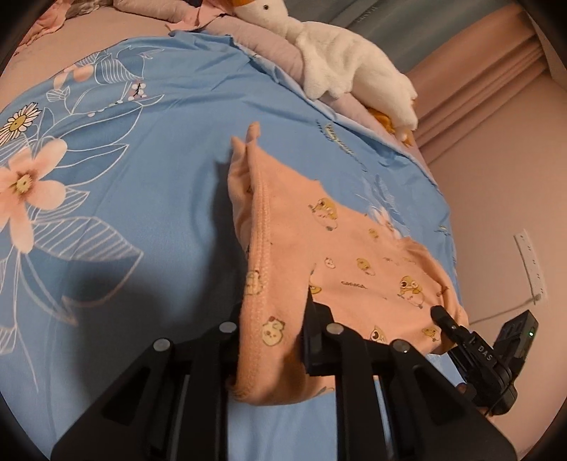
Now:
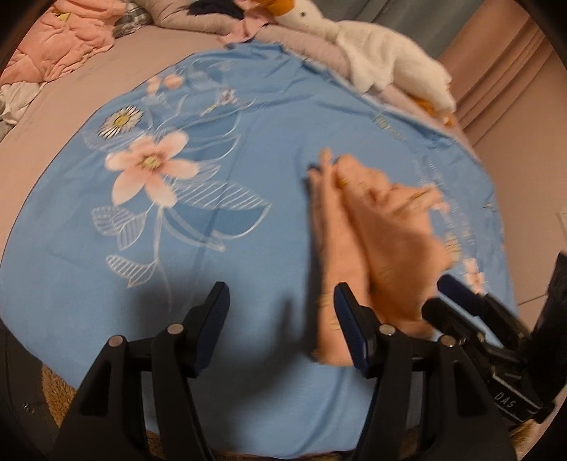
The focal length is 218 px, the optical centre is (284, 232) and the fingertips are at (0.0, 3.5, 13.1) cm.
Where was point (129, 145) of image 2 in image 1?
[9, 159]
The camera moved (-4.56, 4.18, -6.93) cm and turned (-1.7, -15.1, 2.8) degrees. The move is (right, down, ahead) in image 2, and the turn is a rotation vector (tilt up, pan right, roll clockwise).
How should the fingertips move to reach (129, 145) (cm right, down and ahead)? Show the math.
Same point in image 1: (9, 159)
Lens distortion: too large to triangulate
Estimated depth ~ 18.1 cm
Right of the camera ~ -17.1 cm
Down from the camera ~ -9.6 cm
Offset = (right, down, depth) - fingertips = (-17.1, -9.6, 18.1) - (0.0, 3.5, 13.1) = (-17.1, -13.1, 5.0) cm
Is that point where the fingertips would close? no
